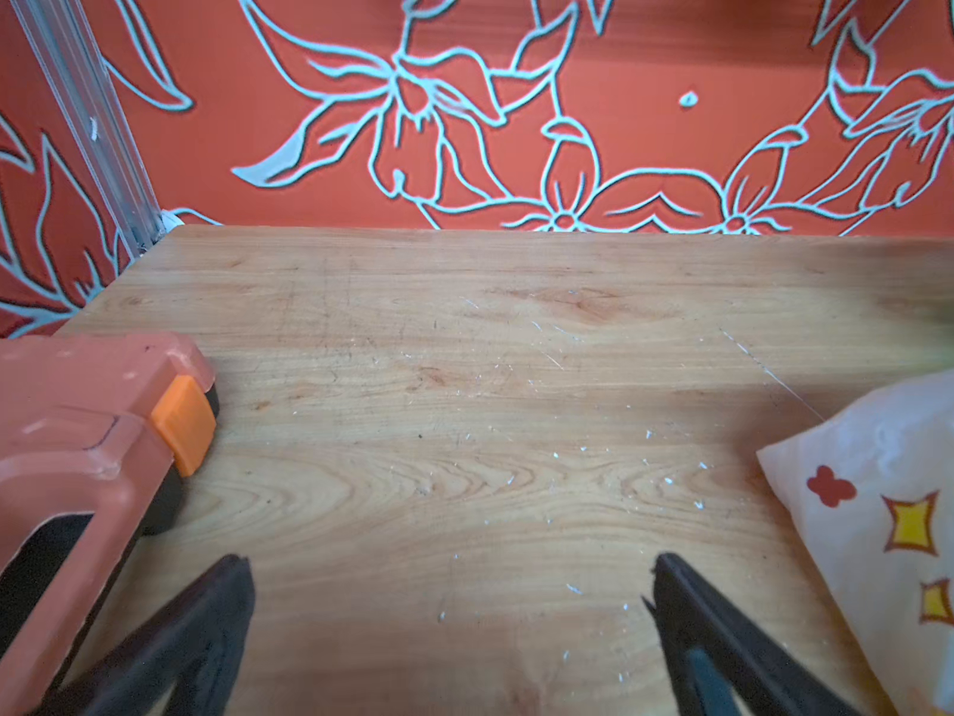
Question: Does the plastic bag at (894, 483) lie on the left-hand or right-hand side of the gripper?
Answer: right

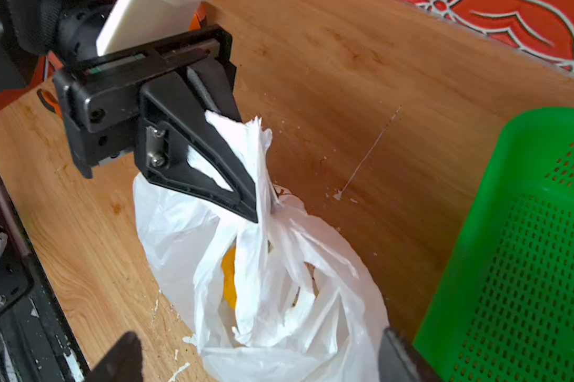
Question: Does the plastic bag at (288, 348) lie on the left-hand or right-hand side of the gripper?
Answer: right

